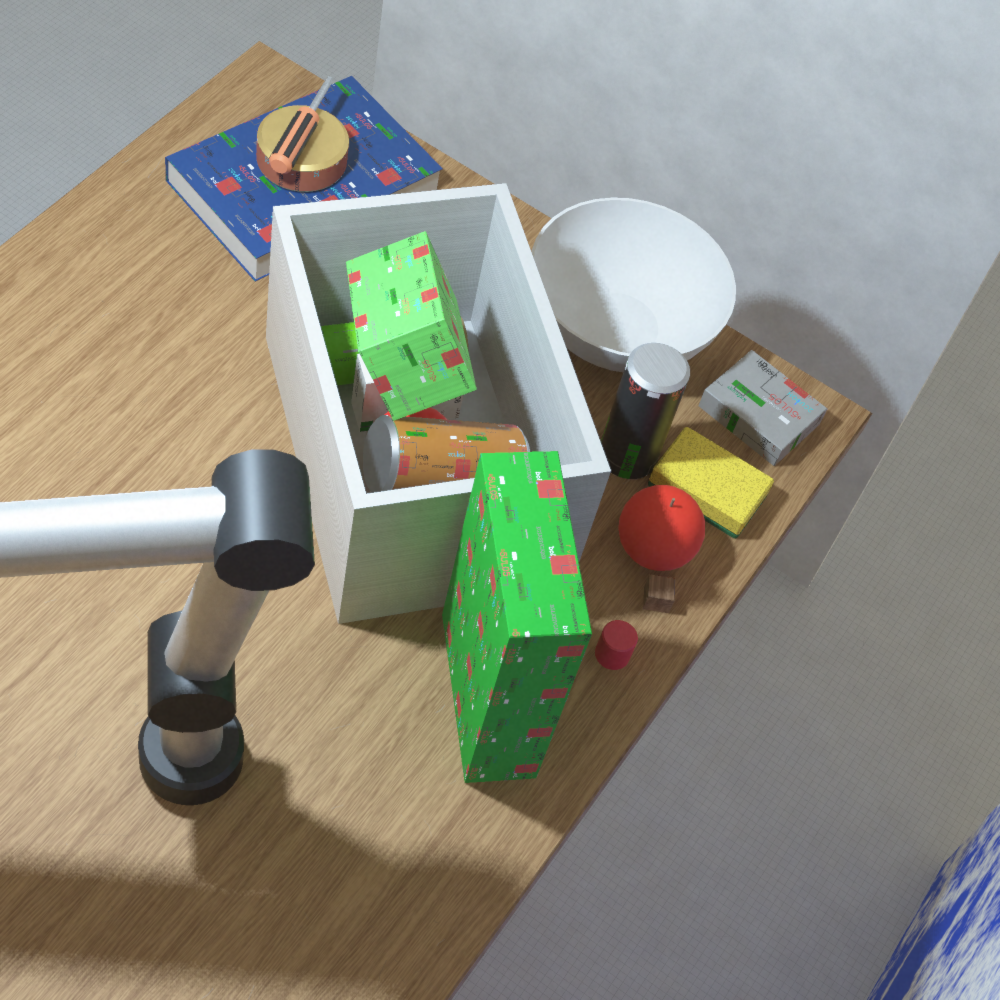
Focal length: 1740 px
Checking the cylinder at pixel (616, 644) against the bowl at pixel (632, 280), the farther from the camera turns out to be the bowl.
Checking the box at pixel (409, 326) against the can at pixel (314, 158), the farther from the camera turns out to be the can.
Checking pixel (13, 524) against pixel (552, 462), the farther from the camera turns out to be pixel (552, 462).
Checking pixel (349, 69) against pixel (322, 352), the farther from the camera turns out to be pixel (349, 69).
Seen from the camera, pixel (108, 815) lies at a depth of 1.29 meters.
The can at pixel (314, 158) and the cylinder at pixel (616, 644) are 0.54 meters apart.
